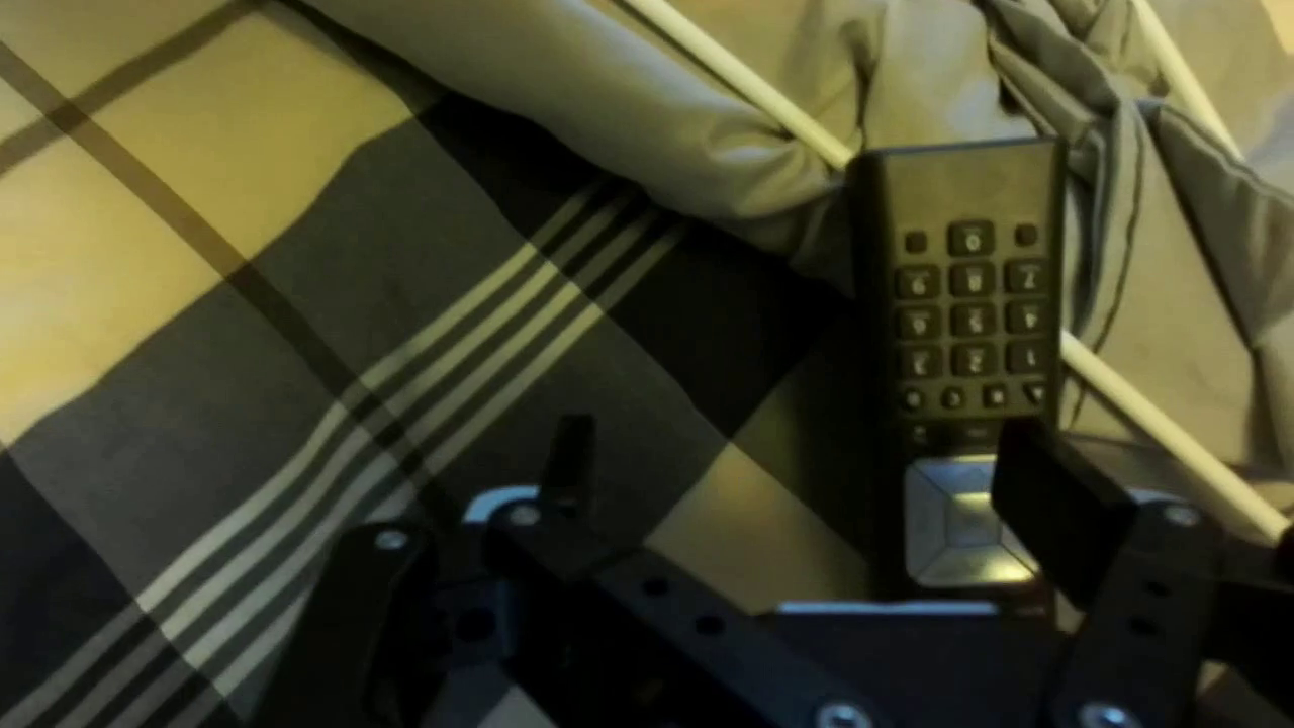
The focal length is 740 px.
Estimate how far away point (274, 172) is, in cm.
24.5
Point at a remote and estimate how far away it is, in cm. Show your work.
Position in the image: (954, 205)
Edges: (954, 145), (981, 586)
Size in the image = √((981 − 954)² + (586 − 145)²) = 442 px
True size ≈ 11.1 cm
Distance = focal length × true size / size in the image = 740 × 11.1 / 442 = 18.6 cm
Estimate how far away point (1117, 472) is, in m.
0.221
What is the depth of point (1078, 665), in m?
0.077
